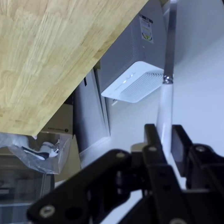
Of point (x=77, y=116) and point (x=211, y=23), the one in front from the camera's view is point (x=211, y=23).
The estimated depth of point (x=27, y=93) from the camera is 30.9 inches.
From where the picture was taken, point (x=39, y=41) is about 22.3 inches away.
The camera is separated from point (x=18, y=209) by 182.7 inches.
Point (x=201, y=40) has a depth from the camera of 40.2 inches.
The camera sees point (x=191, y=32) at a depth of 42.3 inches.
